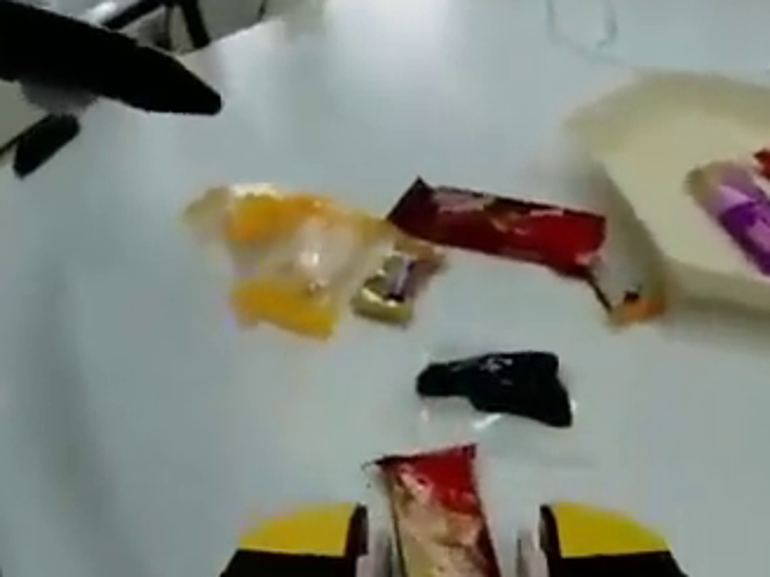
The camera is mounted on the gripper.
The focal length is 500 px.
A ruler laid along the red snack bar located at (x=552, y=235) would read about 0.096 meters.
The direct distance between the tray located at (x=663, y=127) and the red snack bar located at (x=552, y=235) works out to 0.130 meters.
